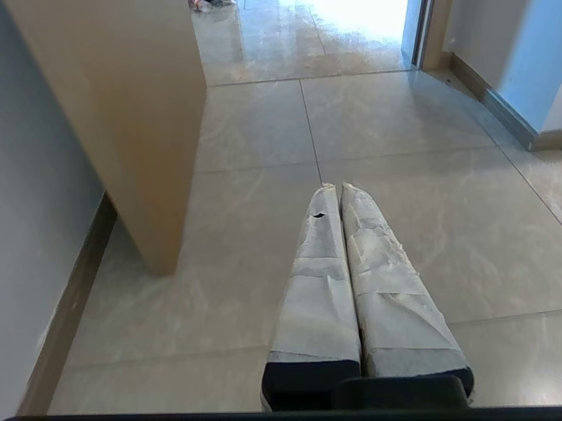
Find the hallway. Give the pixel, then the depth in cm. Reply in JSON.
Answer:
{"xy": [304, 35], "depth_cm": 208.7}

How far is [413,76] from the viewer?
5.423 feet

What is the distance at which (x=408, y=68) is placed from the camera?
1.713 m

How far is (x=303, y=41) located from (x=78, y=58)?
163.1cm

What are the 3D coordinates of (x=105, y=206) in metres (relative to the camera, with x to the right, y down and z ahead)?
(-0.488, -0.010, 1.087)

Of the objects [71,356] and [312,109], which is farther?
[312,109]

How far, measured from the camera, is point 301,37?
2061 millimetres

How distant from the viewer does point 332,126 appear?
1398 millimetres

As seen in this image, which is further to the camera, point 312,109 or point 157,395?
point 312,109

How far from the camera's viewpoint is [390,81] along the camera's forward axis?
1.630 m

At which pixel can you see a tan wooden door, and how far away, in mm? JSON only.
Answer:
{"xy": [123, 105], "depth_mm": 744}

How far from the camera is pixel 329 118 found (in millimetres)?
1440

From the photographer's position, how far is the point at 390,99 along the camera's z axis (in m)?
1.520

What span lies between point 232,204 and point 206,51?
1.217m

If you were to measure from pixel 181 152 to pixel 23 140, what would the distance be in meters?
0.420

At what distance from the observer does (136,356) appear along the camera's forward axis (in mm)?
808

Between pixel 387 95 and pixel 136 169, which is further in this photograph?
pixel 387 95

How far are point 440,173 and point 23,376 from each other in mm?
1140

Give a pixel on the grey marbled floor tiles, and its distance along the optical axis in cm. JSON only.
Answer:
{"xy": [427, 234], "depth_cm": 98.5}

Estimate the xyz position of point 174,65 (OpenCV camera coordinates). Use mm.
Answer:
(-320, -439, 1175)
